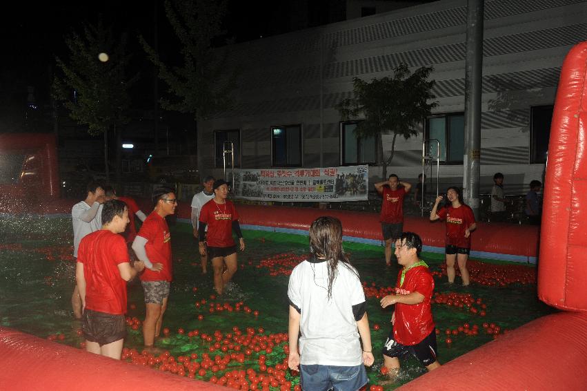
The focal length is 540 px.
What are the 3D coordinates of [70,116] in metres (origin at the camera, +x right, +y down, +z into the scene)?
(-12.91, -4.58, 31.06)

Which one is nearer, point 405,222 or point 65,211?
point 405,222

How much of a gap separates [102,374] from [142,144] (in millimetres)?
53680

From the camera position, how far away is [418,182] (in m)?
19.8

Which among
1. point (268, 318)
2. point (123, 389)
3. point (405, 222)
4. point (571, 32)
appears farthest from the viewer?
point (571, 32)

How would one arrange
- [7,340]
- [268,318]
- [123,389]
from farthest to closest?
[268,318]
[7,340]
[123,389]

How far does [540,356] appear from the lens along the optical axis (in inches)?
163

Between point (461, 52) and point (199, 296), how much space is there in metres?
14.6

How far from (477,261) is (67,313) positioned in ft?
29.8

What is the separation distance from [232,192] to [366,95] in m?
7.06

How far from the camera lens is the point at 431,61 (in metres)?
20.7

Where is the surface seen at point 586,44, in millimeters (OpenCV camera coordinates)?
(2501, -1286, 4574)

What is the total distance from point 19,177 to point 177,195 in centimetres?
625

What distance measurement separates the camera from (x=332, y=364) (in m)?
3.74

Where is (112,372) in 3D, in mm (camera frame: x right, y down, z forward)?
(-1291, 1259, 3814)

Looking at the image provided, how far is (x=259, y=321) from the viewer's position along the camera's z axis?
8461mm

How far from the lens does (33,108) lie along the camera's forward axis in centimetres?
2684

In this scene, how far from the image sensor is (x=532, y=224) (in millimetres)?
14359

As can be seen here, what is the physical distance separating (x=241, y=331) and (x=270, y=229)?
33.2ft

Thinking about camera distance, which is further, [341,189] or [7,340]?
[341,189]

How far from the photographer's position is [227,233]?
9.13 m

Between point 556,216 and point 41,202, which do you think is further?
point 41,202

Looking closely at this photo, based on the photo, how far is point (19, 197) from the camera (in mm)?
21016
